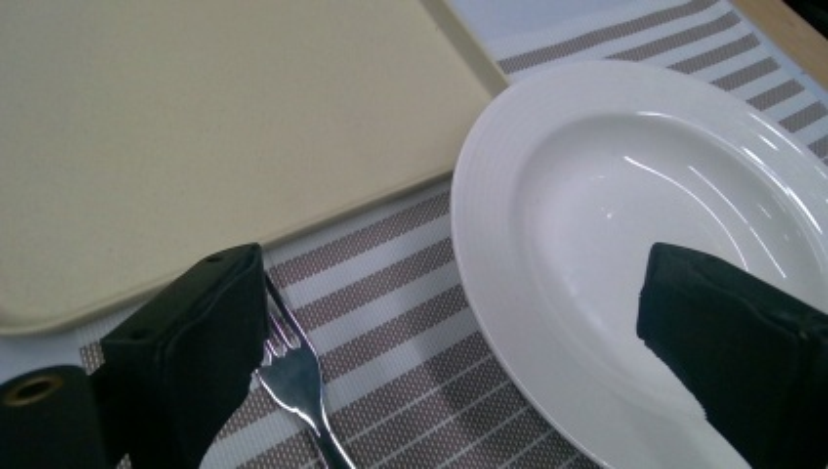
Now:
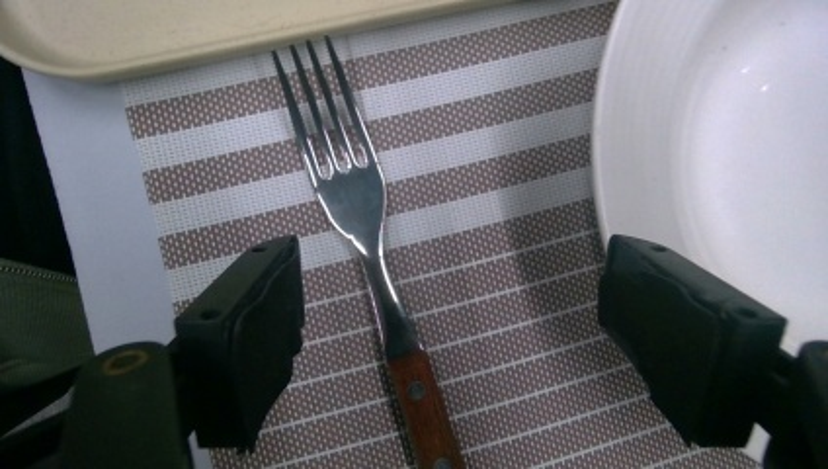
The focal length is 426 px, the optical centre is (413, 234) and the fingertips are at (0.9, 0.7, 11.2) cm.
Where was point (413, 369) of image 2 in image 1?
out of view
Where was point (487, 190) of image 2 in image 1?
[403, 341]
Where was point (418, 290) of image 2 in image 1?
[365, 444]
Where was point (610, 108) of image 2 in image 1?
[468, 256]
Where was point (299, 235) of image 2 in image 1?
[249, 422]
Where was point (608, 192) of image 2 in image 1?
[487, 321]
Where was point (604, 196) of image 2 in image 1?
[484, 320]
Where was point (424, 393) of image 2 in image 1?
out of view
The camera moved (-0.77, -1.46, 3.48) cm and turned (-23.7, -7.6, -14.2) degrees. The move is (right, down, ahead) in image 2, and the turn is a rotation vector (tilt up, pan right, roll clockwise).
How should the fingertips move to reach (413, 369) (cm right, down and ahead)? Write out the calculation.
In image 1: out of view, so can't triangulate
Depth by eye ≈ 14.0 cm
Right of the camera = (x - centre x) × depth / focal length = (413 - 413) × 14.0 / 426 = 0.0 cm
Down from the camera = (y - centre y) × depth / focal length = (369 - 234) × 14.0 / 426 = 4.4 cm
Offset = (right, down, depth) - fingertips = (0.0, 4.4, 14.0) - (0.9, 0.7, 11.2) = (-0.9, 3.7, 2.8) cm
Would the fingertips close on that exact spot? no
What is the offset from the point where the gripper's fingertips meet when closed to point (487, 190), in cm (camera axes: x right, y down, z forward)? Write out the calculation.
In image 1: (403, 341)
Lens distortion: small
With the camera's turn undone = (403, 341) rotated by (23.7, 7.6, 14.2) degrees = (456, 165)
Parallax in x = 456 - 487 = -31 px
Pixels from centre = 456 - 413 = 43 px
Depth = (focal length × move right - pixels from centre × move ahead) / parallax = (426 × (-0.77) - 43 × 3.48) / (-31) = (-328.02 - 149.64) / (-31) = -477.66 / (-31) = 15.4 cm
Right of the camera = (x - centre x) × depth / focal length = (487 - 413) × 15.4 / 426 = 2.7 cm
Down from the camera = (y - centre y) × depth / focal length = (190 - 234) × 15.4 / 426 = -1.6 cm
Offset = (right, down, depth) - fingertips = (2.7, -1.6, 15.4) - (0.9, 0.7, 11.2) = (1.8, -2.3, 4.2) cm
Would the fingertips close on that exact spot? no
